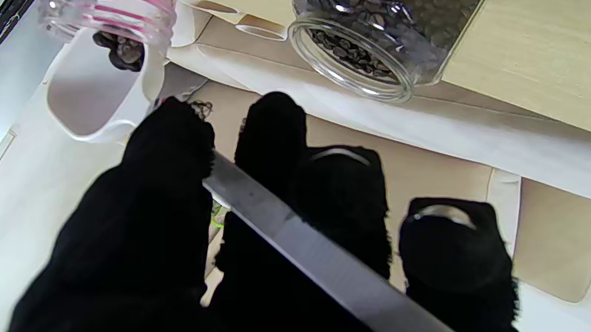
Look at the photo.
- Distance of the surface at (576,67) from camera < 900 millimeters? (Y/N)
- Y.
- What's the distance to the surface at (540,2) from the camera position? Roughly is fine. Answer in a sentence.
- Its depth is about 340 millimeters.
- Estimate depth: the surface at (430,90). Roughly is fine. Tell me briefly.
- Approximately 606 millimeters.
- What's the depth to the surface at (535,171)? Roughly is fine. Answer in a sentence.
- That's 521 millimeters.
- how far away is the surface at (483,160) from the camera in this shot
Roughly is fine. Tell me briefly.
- 556 millimeters, roughly.
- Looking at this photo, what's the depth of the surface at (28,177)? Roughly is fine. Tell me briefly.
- Looks like 915 millimeters.
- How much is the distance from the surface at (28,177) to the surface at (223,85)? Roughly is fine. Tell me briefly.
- Looks like 546 millimeters.
